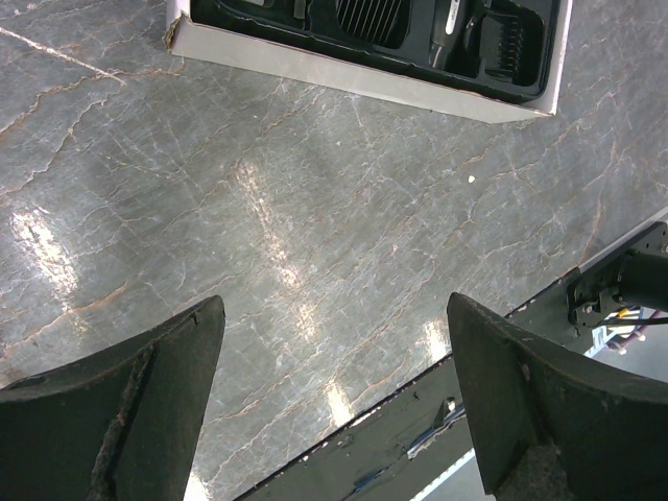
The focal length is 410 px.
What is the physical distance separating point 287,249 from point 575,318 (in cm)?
36.3

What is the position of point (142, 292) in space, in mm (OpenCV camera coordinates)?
(-121, 25, 250)

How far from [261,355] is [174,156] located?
14.8 centimetres

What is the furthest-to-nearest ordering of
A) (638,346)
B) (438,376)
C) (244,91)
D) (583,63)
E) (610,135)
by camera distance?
(638,346)
(610,135)
(583,63)
(438,376)
(244,91)

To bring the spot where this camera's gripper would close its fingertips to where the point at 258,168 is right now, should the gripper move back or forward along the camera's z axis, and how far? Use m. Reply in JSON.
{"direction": "forward", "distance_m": 0.122}

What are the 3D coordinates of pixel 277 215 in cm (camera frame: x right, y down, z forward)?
(-4.3, -2.5, 28.3)

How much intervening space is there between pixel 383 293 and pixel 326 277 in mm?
57

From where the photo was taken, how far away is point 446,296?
37.2 centimetres

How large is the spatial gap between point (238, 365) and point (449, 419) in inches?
8.85

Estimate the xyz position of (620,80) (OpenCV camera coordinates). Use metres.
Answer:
(0.308, -0.188, 0.444)

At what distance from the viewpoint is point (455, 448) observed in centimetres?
40.8

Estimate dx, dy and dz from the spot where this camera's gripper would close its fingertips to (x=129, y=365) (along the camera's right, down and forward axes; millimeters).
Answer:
(-42, 5, -65)

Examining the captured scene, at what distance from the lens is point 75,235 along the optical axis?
0.228 meters

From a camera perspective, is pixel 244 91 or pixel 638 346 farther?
pixel 638 346

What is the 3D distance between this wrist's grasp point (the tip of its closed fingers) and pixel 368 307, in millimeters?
188

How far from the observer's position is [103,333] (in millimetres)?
243

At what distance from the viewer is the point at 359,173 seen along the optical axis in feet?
1.010

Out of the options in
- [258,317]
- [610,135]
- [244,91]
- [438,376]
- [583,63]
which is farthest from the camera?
[610,135]

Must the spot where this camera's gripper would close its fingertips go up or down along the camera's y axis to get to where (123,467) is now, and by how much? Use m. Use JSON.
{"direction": "down", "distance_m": 0.023}

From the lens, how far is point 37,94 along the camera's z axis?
21.0 centimetres

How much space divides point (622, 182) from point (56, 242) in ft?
1.837

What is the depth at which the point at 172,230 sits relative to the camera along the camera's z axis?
25.2 cm

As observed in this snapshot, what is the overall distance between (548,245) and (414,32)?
0.932ft

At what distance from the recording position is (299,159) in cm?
28.3

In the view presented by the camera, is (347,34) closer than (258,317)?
Yes

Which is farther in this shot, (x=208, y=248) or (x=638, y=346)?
(x=638, y=346)

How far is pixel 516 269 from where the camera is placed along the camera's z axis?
41.3cm
